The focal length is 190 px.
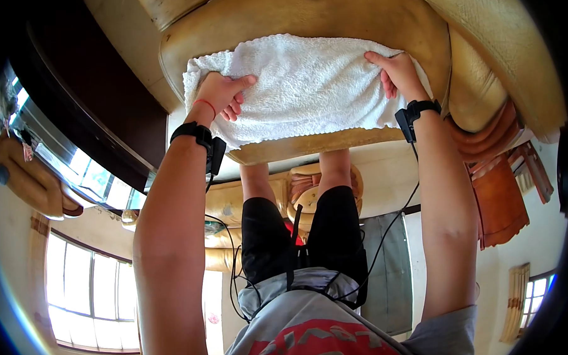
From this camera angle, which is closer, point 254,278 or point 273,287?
point 273,287

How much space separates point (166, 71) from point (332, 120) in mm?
394

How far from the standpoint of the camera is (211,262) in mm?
2023

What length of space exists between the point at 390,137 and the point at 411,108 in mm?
235

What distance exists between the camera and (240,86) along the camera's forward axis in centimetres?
34.1

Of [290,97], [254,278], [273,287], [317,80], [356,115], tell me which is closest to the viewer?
[317,80]

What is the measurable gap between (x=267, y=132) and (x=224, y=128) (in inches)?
4.11

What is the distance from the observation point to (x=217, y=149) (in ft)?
1.048

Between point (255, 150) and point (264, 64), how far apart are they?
275 millimetres

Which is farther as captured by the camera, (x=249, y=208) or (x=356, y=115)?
(x=249, y=208)

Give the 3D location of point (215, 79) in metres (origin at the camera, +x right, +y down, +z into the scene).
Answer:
(-0.128, -0.182, 0.310)

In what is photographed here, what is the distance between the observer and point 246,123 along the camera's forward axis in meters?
0.427

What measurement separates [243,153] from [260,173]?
0.218 m

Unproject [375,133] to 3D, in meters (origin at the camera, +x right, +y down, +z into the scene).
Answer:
(0.257, -0.121, 0.486)

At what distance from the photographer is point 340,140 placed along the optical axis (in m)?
0.517

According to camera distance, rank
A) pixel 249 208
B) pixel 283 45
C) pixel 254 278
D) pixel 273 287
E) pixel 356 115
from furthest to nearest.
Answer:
pixel 249 208, pixel 254 278, pixel 273 287, pixel 356 115, pixel 283 45

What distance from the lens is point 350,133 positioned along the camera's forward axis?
0.489 meters

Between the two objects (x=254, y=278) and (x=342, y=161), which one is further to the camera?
(x=342, y=161)

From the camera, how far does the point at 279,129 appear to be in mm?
442

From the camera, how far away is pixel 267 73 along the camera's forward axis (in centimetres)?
31.6

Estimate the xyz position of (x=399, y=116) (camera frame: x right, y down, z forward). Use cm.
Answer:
(23.5, -12.2, 32.6)

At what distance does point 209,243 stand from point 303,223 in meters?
1.439

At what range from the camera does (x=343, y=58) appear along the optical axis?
0.939ft
